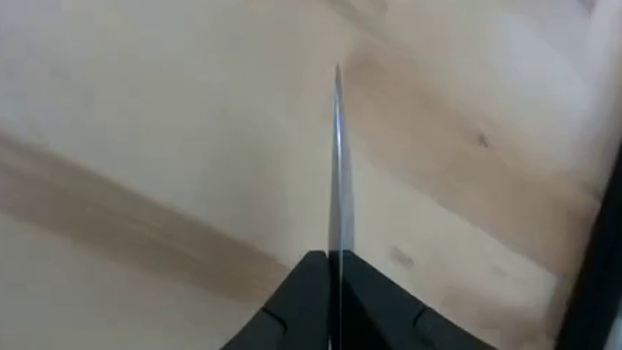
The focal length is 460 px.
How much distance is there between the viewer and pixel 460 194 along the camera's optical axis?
0.616 feet

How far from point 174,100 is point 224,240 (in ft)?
0.15

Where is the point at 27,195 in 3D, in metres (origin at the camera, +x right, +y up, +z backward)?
(-0.076, -0.005, -0.119)

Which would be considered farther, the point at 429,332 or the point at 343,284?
the point at 343,284

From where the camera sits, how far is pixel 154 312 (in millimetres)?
133

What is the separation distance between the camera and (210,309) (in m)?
0.14

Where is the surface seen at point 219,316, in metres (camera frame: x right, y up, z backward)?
(-0.029, -0.045, -0.142)

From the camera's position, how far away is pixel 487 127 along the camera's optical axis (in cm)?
19.5

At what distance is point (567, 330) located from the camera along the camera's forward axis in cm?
21.0

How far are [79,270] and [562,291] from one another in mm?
206

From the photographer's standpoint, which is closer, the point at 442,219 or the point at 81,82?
the point at 81,82

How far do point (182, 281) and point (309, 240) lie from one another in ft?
0.15

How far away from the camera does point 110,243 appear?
128 mm

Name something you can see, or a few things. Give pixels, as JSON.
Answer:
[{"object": "thin silvery strip", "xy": [337, 157]}]

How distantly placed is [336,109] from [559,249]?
0.439 ft

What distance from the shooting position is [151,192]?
0.13 meters

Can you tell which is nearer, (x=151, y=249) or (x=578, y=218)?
(x=151, y=249)

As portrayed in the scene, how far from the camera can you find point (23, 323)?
0.12m
